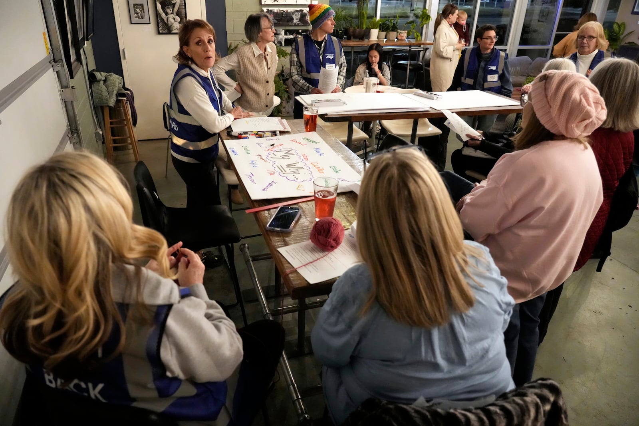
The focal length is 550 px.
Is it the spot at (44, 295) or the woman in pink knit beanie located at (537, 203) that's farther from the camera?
the woman in pink knit beanie located at (537, 203)
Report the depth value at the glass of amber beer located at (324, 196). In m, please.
roughly 2.169 m
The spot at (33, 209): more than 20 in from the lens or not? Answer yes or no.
yes
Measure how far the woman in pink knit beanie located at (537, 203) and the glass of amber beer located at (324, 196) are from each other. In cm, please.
roughly 79.9 cm
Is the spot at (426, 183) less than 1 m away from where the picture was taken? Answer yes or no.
no
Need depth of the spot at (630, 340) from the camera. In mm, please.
roughly 2971 mm
